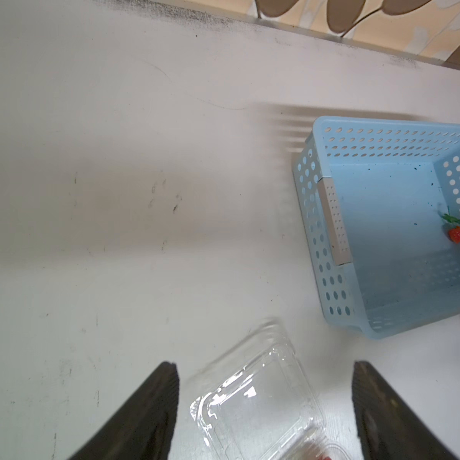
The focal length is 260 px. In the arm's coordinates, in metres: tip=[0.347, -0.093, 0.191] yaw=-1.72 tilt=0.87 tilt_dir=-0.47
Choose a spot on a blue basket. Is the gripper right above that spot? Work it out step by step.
Blue basket: pixel (380, 174)
Where the gripper would land: (204, 345)
Offset right in the image ≈ 0.242 m
Offset up in the image ≈ 0.216 m
Image right, in the arm's axes = (cos(yaw), sin(yaw)) = (cos(-1.72), sin(-1.72)) = (-0.149, -0.989)
Image up, in the arm's axes = (-sin(yaw), cos(yaw)) = (0.989, -0.149)
Move = offset right × image right + offset up × image up = 0.242 × (-0.149, -0.989) + 0.216 × (0.989, -0.149) = (0.178, -0.272) m
Target = tip + move = (0.347, -0.093) + (0.178, -0.272) = (0.525, -0.365) m
Length of the move = √(0.178² + (-0.272)²) = 0.325 m
Lined up (within 0.02 m)? 0.325 ≥ 0.02, so no
